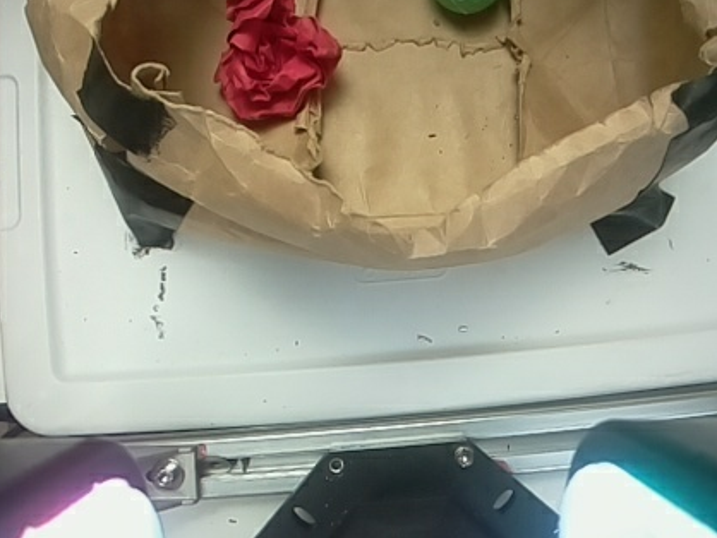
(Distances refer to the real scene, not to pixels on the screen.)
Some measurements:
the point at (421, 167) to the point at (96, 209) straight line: 18.2 cm.
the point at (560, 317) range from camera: 31.4 cm.
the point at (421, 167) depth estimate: 30.5 cm.
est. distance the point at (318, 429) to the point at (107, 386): 11.9 cm.
